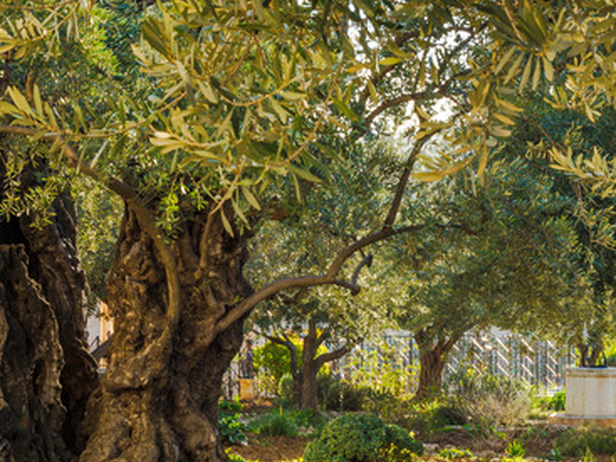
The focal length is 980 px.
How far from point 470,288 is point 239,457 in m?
3.86

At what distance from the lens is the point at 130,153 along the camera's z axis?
5223mm

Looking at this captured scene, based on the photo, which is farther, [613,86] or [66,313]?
[66,313]

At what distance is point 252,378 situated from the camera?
20411mm

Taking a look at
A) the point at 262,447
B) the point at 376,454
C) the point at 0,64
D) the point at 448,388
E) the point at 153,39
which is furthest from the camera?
the point at 448,388

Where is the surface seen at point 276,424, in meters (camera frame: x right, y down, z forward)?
(-0.45, 2.74, 13.81)

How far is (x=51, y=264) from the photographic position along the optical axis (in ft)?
24.2

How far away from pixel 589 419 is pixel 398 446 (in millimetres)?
8698

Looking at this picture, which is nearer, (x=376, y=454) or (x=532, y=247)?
(x=532, y=247)

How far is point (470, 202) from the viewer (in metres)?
6.87

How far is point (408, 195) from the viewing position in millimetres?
8312

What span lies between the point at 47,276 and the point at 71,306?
0.98ft

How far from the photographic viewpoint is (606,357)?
1966cm

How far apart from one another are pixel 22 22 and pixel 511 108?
1.28 metres

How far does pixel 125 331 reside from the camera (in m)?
6.89

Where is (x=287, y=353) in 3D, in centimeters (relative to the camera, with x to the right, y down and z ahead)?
(-40, 246, 1959)

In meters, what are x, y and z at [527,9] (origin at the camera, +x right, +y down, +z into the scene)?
(0.36, -0.36, 1.59)

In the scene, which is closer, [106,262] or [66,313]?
[66,313]

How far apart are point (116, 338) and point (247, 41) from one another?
5.18 m

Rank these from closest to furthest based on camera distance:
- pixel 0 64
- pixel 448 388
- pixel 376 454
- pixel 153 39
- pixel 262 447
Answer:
pixel 153 39, pixel 0 64, pixel 376 454, pixel 262 447, pixel 448 388

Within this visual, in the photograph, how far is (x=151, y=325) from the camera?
6845 millimetres

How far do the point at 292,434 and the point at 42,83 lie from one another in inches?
335

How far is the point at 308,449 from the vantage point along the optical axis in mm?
9648
